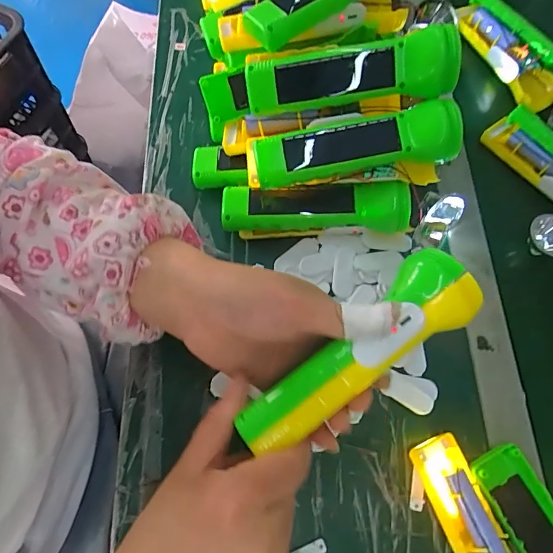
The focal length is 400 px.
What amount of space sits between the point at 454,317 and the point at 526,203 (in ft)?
0.874

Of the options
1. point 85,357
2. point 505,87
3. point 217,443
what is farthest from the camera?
point 505,87

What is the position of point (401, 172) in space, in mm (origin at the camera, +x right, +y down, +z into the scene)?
(103, -86, 329)

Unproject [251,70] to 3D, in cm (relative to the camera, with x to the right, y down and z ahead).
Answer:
(-2.0, -16.1, 31.2)

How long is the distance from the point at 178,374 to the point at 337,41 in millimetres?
316

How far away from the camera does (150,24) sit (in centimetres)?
77.2

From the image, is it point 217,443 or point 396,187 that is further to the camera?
point 396,187

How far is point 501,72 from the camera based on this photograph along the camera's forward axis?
45.9 cm

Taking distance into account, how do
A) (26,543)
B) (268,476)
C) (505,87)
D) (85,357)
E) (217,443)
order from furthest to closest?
1. (505,87)
2. (85,357)
3. (26,543)
4. (217,443)
5. (268,476)

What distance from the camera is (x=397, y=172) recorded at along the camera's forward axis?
1.074 ft

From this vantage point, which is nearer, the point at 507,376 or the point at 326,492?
the point at 326,492

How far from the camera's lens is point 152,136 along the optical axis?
0.408m

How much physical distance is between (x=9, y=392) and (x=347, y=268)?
265mm

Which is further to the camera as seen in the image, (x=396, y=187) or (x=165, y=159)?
(x=165, y=159)

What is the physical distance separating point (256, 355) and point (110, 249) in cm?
10.5

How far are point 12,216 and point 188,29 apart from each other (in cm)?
31.6

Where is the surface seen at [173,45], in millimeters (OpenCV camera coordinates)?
(-116, -261, 451)

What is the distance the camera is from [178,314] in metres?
0.235

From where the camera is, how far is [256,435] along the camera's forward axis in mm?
222

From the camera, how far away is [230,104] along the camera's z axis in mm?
367

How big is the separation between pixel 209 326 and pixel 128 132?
88.7 cm

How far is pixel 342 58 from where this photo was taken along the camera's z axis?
0.307 meters

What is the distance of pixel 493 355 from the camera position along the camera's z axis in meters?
0.356
